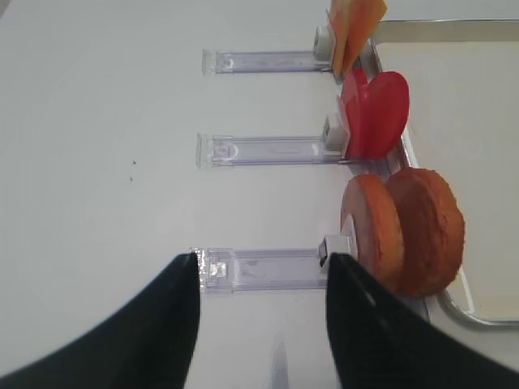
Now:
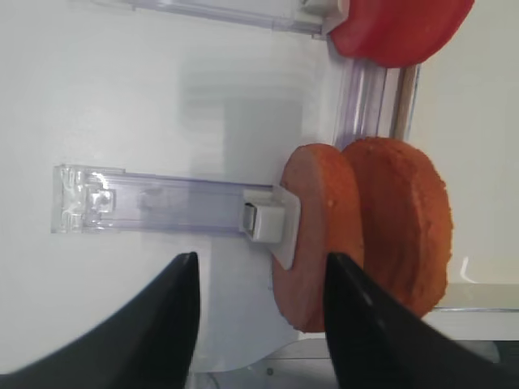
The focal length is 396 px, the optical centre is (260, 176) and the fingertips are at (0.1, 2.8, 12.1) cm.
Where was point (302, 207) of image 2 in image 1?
[355, 220]
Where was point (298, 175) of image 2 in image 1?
[349, 200]
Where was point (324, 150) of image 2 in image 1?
[365, 177]
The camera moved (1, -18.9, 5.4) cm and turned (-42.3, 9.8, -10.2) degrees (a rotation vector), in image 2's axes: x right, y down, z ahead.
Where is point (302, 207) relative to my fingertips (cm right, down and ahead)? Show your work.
Match in image 1: (355, 220)
Lens distortion: small
Without the rotation = (355, 220) rotated by (42.3, -9.8, 10.2) degrees = (314, -92)
Parallax in y = -92 − 207 = -299 px
Pixels from centre = -92 − 176 = -268 px
Depth = (focal length × move down − pixels from centre × move ahead) ÷ parallax = (396 × (-18.9) − (-268) × 5.4) ÷ (-299) = (-7484.4 − (-1447.2)) ÷ (-299) = -6037.2 ÷ (-299) = 20.2 cm
Right of the camera = (x − centre x) × depth ÷ focal length = (302 − 260) × 20.2 ÷ 396 = 2.1 cm
Down from the camera = (y − centre y) × depth ÷ focal length = (207 − 176) × 20.2 ÷ 396 = 1.6 cm
Offset = (right, down, depth) − fingertips = (2.1, 1.6, 20.2) − (0.1, 2.8, 12.1) = (2.0, -1.2, 8.1) cm
Is that point where the fingertips would close? no
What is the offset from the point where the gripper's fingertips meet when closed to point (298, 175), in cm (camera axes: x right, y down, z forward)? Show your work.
Match in image 1: (349, 200)
Lens distortion: small
Without the rotation = (349, 200) rotated by (42.3, -9.8, 10.2) degrees = (315, -122)
Parallax in y = -122 − 175 = -297 px
Pixels from centre = -122 − 176 = -298 px
Depth = (focal length × move down − pixels from centre × move ahead) ÷ parallax = (396 × (-18.9) − (-298) × 5.4) ÷ (-297) = (-7484.4 − (-1609.2)) ÷ (-297) = -5875.2 ÷ (-297) = 19.8 cm
Right of the camera = (x − centre x) × depth ÷ focal length = (298 − 260) × 19.8 ÷ 396 = 1.9 cm
Down from the camera = (y − centre y) × depth ÷ focal length = (175 − 176) × 19.8 ÷ 396 = -0.1 cm
Offset = (right, down, depth) − fingertips = (1.9, -0.1, 19.8) − (0.1, 2.8, 12.1) = (1.8, -2.9, 7.7) cm
Is that point where the fingertips would close? no
